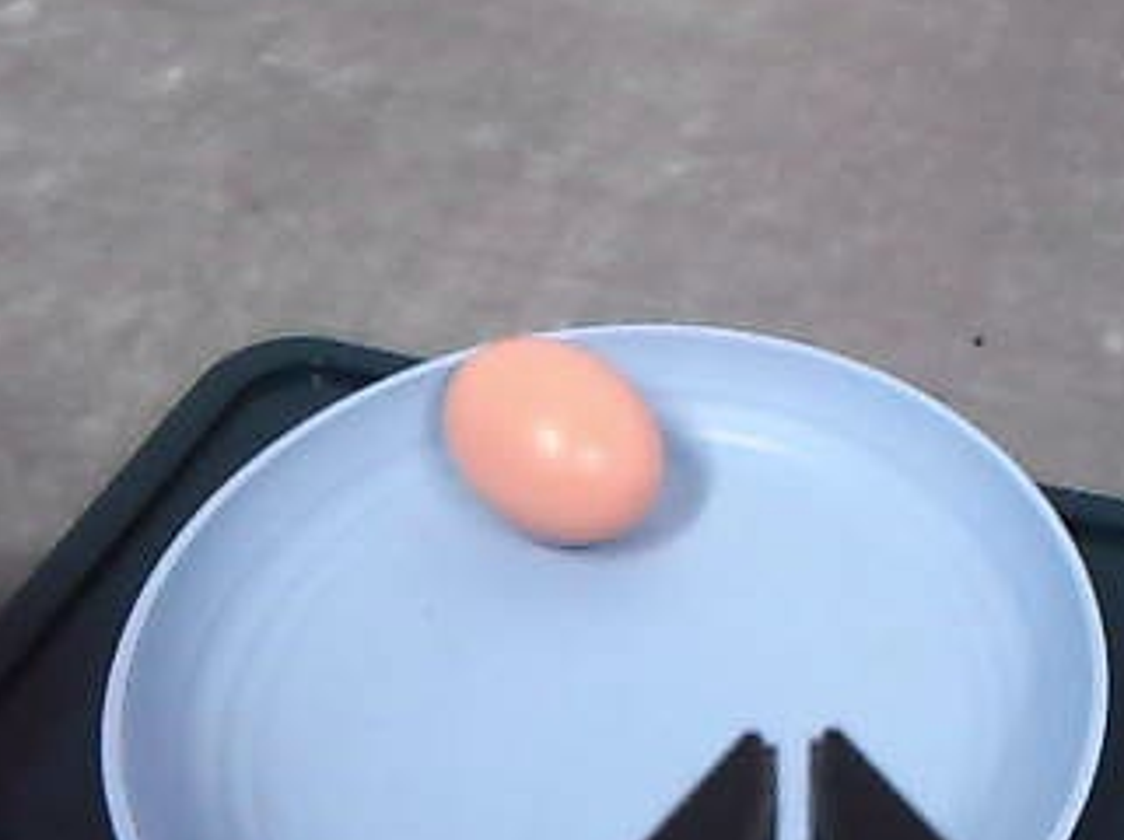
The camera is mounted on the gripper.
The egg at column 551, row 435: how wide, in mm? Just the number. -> 54
